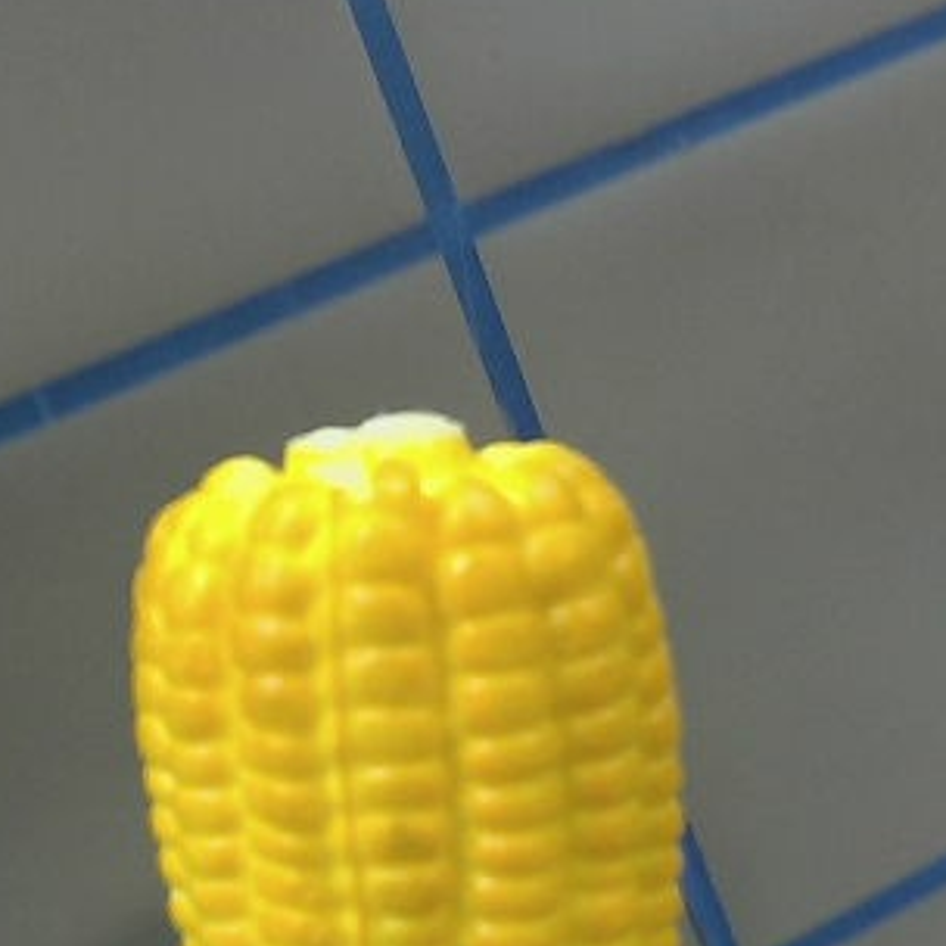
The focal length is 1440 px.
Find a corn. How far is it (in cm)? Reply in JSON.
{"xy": [409, 720], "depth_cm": 11.3}
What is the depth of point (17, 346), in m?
0.347
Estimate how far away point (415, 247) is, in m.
0.373
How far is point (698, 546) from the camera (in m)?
0.407
